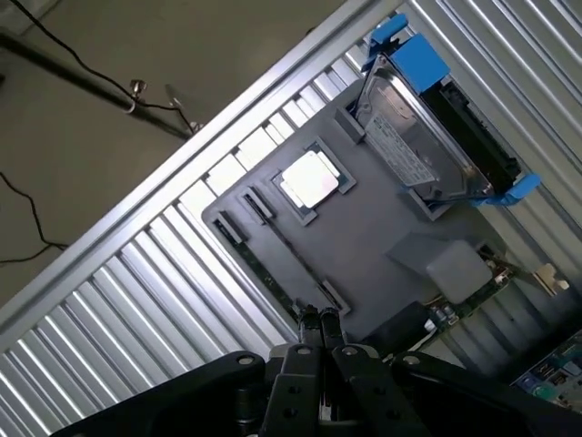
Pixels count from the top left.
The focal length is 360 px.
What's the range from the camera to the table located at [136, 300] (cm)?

Around 36.3 cm.

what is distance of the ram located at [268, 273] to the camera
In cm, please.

Around 34.1 cm.

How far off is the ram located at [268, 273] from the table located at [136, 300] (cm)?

Around 14.1 cm.

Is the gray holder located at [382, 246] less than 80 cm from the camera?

Yes.

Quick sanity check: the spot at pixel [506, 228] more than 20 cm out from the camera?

Yes.

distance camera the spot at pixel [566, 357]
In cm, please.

Around 30.5 cm.

